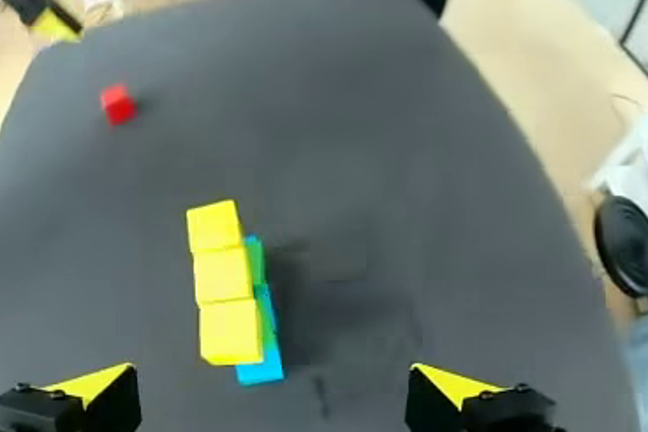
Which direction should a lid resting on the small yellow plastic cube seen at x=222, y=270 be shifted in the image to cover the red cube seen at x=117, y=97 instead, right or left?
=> Left.
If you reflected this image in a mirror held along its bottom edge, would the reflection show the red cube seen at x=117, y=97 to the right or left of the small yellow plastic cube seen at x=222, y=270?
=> Left.
